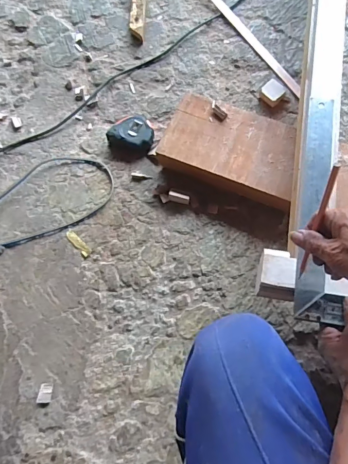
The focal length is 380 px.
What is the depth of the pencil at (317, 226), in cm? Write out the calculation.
Edge pixels: (338, 162), (299, 271)
Actual span across the line of sight ≈ 14.2 cm
Span in the image = √((338 − 299)² + (271 − 162)²) = 116 px
Depth = focal length × actual span ÷ span in the image = 380 × 14.2 ÷ 116 = 46.5 cm
